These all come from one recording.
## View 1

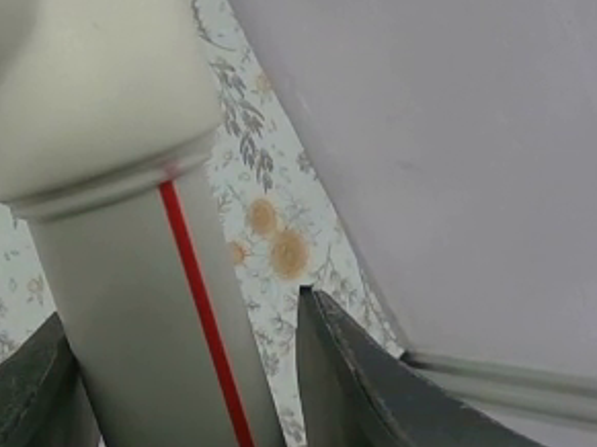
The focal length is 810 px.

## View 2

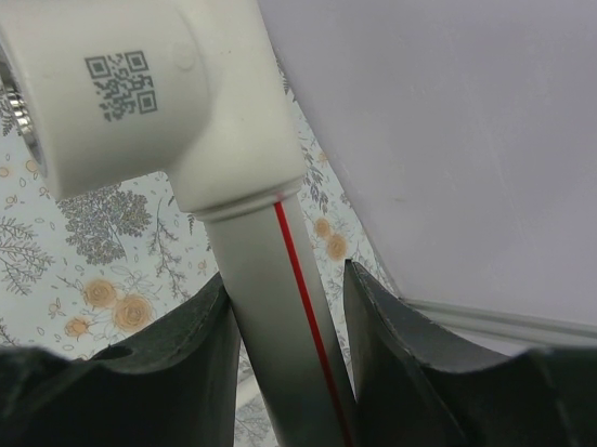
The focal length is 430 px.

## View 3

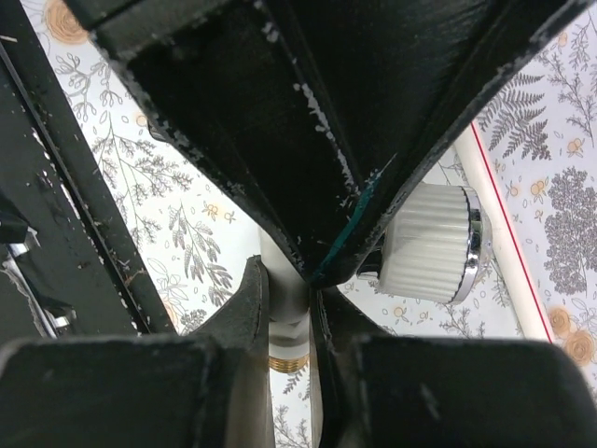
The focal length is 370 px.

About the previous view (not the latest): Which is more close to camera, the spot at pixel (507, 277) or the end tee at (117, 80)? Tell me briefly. Going with the end tee at (117, 80).
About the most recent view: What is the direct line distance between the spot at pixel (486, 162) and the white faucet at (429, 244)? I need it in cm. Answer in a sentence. That's roughly 27.2 cm.
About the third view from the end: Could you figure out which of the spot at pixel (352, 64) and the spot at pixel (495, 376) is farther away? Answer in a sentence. The farther one is the spot at pixel (495, 376).
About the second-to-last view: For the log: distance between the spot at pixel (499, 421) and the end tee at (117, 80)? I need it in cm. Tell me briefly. Best guess: 7.7 cm.
